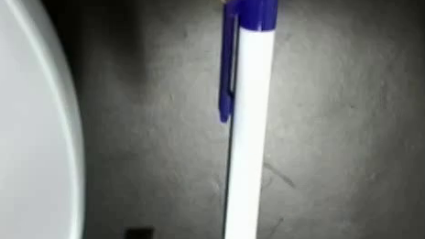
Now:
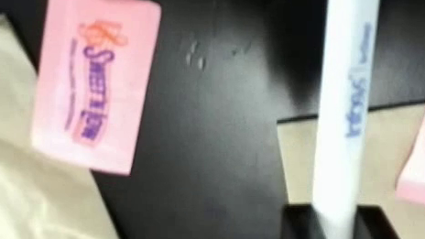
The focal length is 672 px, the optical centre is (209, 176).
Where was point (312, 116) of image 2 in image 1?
out of view
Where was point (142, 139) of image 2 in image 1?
out of view
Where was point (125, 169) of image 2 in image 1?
out of view
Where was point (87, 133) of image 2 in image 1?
out of view
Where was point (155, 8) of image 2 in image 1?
out of view
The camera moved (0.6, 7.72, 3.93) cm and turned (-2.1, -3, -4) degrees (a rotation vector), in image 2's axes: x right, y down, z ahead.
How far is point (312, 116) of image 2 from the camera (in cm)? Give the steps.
Same point in image 1: out of view, so can't triangulate
Estimated depth: about 22.8 cm
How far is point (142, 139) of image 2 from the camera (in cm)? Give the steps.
Same point in image 1: out of view, so can't triangulate
Estimated depth: about 23.4 cm
